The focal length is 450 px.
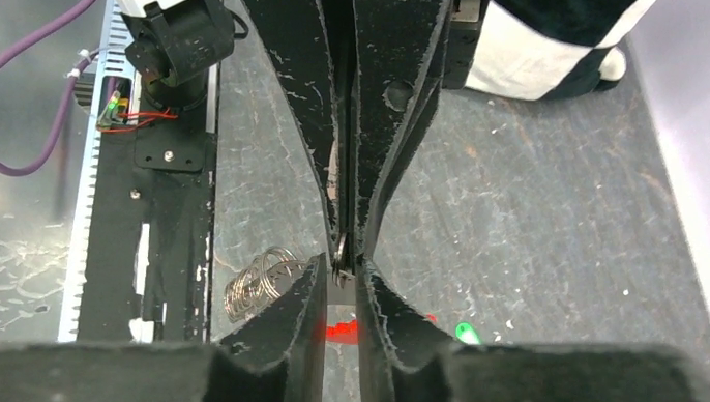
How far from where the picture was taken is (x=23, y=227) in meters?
0.409

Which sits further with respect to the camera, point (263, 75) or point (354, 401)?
point (263, 75)

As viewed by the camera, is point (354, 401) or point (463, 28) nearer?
point (463, 28)

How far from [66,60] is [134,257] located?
0.232 meters

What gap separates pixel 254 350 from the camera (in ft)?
0.237

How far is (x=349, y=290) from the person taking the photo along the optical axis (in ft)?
0.569

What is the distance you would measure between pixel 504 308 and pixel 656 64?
0.556 m

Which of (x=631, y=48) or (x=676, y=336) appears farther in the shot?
(x=631, y=48)

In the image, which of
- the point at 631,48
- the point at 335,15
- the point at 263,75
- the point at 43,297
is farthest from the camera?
the point at 631,48

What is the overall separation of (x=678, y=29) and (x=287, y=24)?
89.0 cm

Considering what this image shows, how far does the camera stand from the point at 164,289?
0.433 metres

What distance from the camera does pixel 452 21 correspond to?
0.444 ft

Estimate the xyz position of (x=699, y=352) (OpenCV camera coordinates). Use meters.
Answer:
(0.482, 0.213, 0.626)

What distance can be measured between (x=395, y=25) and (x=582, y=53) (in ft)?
1.828

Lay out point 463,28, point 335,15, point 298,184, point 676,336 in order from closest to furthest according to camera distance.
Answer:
point 335,15
point 463,28
point 298,184
point 676,336

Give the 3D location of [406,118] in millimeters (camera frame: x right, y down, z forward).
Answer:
(14, -23, 127)

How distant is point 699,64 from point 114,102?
0.850 metres

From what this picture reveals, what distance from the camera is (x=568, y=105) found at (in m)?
0.708

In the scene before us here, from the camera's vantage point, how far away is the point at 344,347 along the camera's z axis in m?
0.470

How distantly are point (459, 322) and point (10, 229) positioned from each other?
0.472 meters

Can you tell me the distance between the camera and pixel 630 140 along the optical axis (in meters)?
0.728

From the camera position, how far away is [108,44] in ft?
1.635

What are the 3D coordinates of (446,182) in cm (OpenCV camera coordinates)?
(11.8, -2.3, 58.4)
